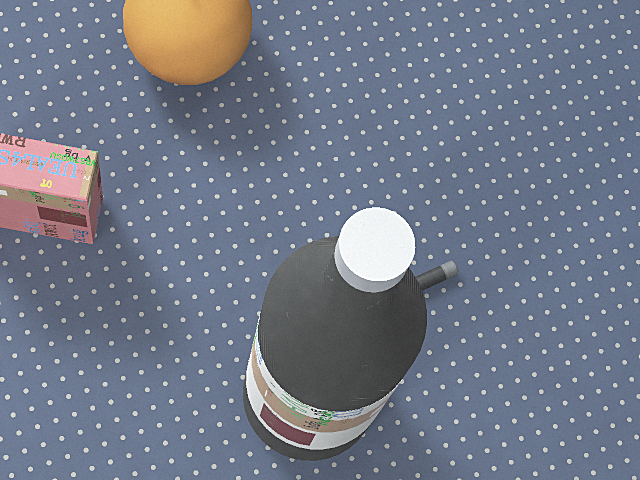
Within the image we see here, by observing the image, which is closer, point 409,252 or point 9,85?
point 409,252

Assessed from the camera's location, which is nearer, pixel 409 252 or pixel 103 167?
pixel 409 252

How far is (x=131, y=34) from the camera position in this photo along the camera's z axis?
36.25 inches

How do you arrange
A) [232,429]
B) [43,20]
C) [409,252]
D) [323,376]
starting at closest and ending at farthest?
[409,252]
[323,376]
[232,429]
[43,20]

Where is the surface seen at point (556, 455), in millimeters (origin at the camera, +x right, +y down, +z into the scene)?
(135, 123, 922)

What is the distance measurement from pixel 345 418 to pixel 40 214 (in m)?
0.222

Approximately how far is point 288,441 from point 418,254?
15.0cm

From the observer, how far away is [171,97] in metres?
0.962

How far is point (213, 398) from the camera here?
0.913 metres

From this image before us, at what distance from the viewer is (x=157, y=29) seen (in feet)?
2.977

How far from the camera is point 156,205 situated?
0.942 m

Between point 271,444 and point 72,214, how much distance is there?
0.550 feet

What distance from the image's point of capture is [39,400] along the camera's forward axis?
35.56 inches

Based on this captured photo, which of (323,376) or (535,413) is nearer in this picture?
(323,376)

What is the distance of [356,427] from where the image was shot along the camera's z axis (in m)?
0.826

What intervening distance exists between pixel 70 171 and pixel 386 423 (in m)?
0.229

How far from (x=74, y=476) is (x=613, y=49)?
41.6cm

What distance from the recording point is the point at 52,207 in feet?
2.871

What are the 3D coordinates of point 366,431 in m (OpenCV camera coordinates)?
(0.026, 0.108, 0.916)

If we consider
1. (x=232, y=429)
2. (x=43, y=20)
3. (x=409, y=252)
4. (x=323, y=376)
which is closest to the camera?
(x=409, y=252)

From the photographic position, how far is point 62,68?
96.1 centimetres

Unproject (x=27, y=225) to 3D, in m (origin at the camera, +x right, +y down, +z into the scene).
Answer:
(-0.166, -0.008, 0.916)

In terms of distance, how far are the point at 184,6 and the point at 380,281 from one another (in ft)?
1.079
